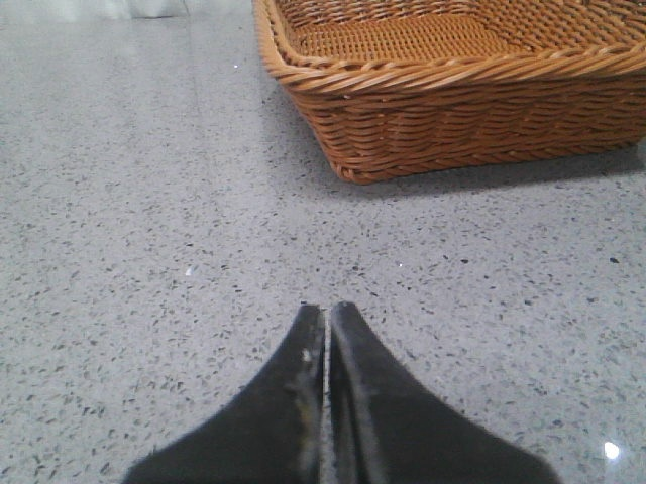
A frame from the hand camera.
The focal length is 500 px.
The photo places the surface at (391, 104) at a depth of 21.1 cm.
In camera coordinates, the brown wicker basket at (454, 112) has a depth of 21.9 cm.
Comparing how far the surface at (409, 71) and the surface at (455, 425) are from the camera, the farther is the surface at (409, 71).
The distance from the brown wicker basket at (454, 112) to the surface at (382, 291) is 8.7 cm.
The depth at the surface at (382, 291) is 19.3 cm.
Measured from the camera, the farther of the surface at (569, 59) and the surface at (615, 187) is the surface at (615, 187).
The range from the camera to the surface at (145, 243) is 22.4 cm.
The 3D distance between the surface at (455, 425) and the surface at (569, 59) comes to 18.6 cm.
